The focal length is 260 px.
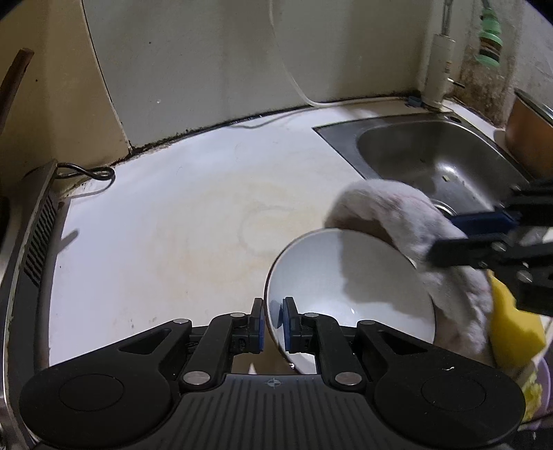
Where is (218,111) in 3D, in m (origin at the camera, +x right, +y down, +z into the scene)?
(-0.095, -0.224, 0.402)

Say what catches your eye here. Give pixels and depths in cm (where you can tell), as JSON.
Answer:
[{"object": "tap pipe", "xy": [439, 69], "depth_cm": 39.1}, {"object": "black cable", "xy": [90, 171]}, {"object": "steel sink", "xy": [439, 162], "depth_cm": 52.4}, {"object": "stained white countertop", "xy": [180, 221], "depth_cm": 29.3}]

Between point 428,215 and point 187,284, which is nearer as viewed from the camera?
point 428,215

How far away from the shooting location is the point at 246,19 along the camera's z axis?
0.284 meters

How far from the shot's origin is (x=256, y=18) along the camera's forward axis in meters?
0.288

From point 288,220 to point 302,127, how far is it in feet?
0.695

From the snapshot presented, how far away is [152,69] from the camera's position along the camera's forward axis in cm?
29.5

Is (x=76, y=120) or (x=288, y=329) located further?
(x=76, y=120)

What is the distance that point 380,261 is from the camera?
6.71 inches

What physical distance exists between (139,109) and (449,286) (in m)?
0.453

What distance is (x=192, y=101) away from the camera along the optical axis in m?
0.367

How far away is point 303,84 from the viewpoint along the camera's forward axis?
41.3cm

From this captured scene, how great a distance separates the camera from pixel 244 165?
34.9 centimetres

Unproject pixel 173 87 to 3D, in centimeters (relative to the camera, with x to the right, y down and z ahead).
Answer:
(-15.7, -24.1, 33.4)

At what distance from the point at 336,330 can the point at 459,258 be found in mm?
96

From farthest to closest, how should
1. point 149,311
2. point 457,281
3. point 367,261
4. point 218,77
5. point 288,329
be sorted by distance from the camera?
point 218,77 > point 149,311 > point 367,261 > point 457,281 > point 288,329

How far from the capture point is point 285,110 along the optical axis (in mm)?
448

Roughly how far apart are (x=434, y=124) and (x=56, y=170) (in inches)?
28.74
